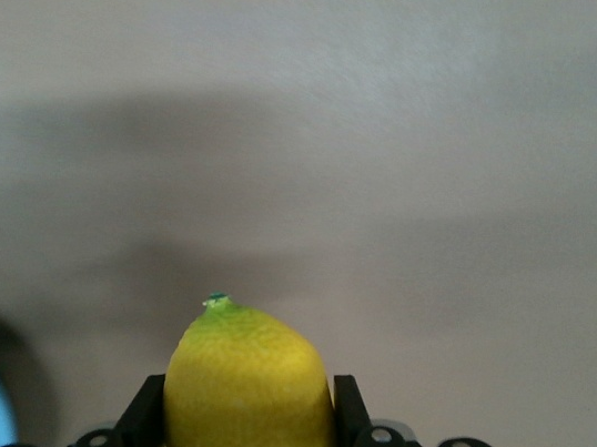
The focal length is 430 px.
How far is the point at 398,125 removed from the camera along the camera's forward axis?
26.3 centimetres

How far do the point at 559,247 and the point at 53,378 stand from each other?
35.9cm

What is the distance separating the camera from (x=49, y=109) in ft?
0.80

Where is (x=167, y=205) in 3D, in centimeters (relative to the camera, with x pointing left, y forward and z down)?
(8.2, 26.4, -1.1)

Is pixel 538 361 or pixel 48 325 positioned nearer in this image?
pixel 48 325

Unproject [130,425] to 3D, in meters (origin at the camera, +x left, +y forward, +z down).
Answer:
(0.048, 0.117, 0.057)

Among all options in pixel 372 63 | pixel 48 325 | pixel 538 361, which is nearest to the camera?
pixel 372 63

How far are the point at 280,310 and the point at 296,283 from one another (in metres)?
0.02

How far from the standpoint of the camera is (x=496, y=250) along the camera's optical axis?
29.1cm

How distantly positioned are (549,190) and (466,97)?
8.5 centimetres

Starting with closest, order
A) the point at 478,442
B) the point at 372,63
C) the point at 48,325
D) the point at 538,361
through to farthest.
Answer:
the point at 478,442 → the point at 372,63 → the point at 48,325 → the point at 538,361

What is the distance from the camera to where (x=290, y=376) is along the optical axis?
130 millimetres

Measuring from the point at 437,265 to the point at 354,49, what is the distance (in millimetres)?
148

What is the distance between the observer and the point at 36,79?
0.780 ft

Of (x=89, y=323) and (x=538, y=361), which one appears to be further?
(x=538, y=361)

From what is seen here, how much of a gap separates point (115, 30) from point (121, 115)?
4.6cm

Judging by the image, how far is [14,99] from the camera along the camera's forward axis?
239mm

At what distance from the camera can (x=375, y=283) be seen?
0.29m

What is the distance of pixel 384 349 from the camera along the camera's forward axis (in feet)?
1.00

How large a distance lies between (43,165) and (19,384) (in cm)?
15.8

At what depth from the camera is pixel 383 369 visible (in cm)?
30.9

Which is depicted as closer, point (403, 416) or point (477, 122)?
point (477, 122)

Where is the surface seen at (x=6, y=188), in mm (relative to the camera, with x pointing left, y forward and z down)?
(178, 252, -22)
